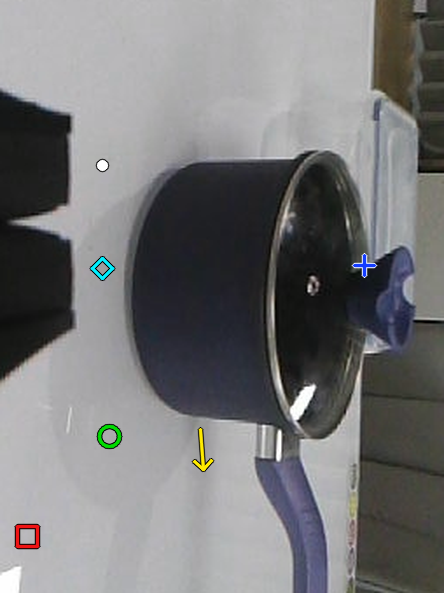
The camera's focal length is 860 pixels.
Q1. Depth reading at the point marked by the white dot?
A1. About 46.5 centimeters

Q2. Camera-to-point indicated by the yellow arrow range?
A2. About 60.2 centimeters

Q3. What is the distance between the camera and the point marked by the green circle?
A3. About 49.2 centimeters

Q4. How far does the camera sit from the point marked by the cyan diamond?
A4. About 47.2 centimeters

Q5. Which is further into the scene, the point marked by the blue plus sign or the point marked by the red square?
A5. The point marked by the blue plus sign

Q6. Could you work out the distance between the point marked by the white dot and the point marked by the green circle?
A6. About 15.1 centimeters

